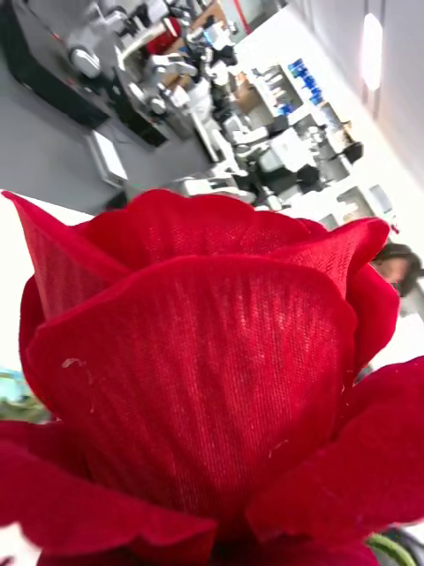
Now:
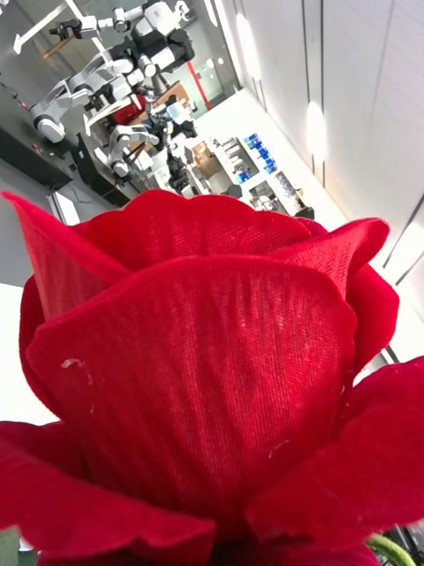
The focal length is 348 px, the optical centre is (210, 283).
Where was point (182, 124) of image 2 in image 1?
[221, 50]
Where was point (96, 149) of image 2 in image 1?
[131, 85]
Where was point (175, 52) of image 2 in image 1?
out of view
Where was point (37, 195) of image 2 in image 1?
[76, 134]
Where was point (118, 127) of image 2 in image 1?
[153, 57]
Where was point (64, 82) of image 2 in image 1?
[96, 5]
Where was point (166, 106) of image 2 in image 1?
[203, 30]
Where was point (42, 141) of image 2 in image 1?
[78, 76]
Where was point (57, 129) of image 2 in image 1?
[92, 61]
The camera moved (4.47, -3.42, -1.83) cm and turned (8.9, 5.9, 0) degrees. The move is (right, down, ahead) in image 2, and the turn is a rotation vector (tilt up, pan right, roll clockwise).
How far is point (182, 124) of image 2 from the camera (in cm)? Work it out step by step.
Match in image 1: (221, 50)
Lens distortion: small
Without the rotation = (221, 50) rotated by (-8.9, -5.9, 0) degrees = (186, 121)
Shift in x = 186 - 182 = 4 px, too small to triangulate
Depth by eye ≈ 340.1 cm
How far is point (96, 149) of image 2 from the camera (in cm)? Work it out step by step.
Match in image 1: (131, 85)
Lens distortion: small
Without the rotation = (131, 85) rotated by (-8.9, -5.9, 0) degrees = (99, 147)
Shift in x = 99 - 96 = 3 px, too small to triangulate
Depth by eye ≈ 378.2 cm
